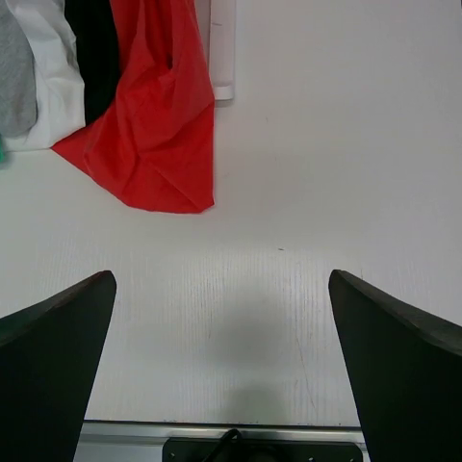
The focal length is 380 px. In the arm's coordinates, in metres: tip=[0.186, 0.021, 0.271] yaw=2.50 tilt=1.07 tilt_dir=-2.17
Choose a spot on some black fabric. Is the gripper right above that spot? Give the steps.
Black fabric: pixel (89, 16)
Going straight down, the gripper lands at: (239, 297)
Gap right in the image ≈ -0.143 m
Gap up in the image ≈ 0.270 m
Image right, in the arm's axes = (cos(yaw), sin(yaw)) = (cos(2.50), sin(2.50)) = (-0.801, 0.598)
Image up, in the arm's axes = (-sin(yaw), cos(yaw)) = (-0.598, -0.801)
Move = gap right × image right + gap up × image up = -0.143 × (-0.801, 0.598) + 0.270 × (-0.598, -0.801) = (-0.047, -0.302) m
New position = tip + move = (0.186, 0.021) + (-0.047, -0.302) = (0.139, -0.281) m
Length of the move = √((-0.047)² + (-0.302)²) = 0.306 m
Lined up (within 0.02 m)? 0.306 ≥ 0.02, so no
